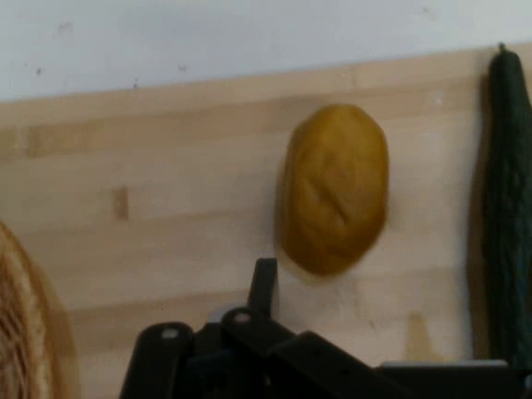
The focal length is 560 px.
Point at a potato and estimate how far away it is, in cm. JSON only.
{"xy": [335, 186], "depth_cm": 26.8}
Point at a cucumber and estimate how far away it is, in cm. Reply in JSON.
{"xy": [517, 206], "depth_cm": 28.3}
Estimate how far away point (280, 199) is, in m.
0.324
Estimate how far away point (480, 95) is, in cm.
34.8
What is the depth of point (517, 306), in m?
0.266
